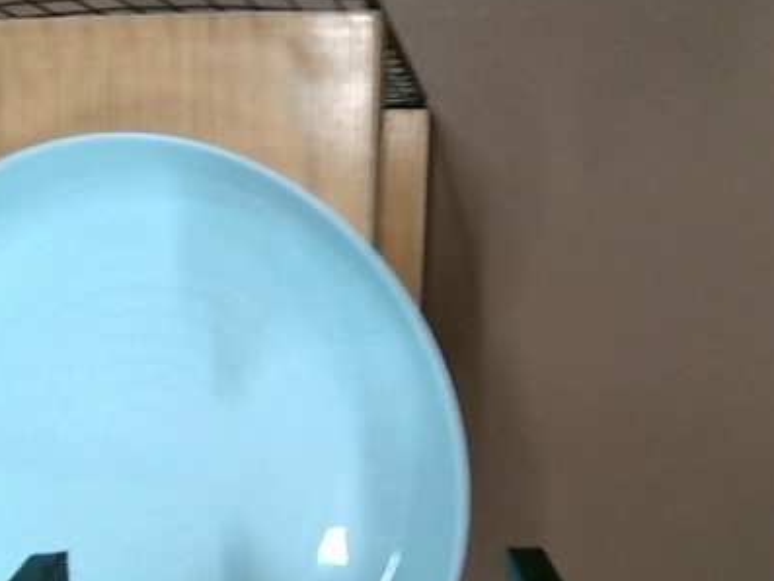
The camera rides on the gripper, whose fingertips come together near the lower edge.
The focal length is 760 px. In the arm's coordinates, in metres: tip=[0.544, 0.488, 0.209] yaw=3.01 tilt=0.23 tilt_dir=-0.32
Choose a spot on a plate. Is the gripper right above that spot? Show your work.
Plate: pixel (137, 445)
Spot straight below the gripper: (315, 523)
Error right in the picture: about -0.048 m
Error up in the picture: about 0.017 m
Picture right, in the arm's axes = (cos(yaw), sin(yaw)) = (cos(3.01), sin(3.01)) = (-0.991, 0.131)
Picture up, in the arm's axes = (-sin(yaw), cos(yaw)) = (-0.131, -0.991)
Move = error right * picture right + error up * picture up = -0.048 * (-0.991, 0.131) + 0.017 * (-0.131, -0.991) = (0.045, -0.023) m
Target = tip + move = (0.544, 0.488) + (0.045, -0.023) = (0.589, 0.465) m
Distance to move = sqrt(0.045^2 + (-0.023)^2) = 0.051 m
Lined up (within 0.02 m)? 0.051 >= 0.02, so no
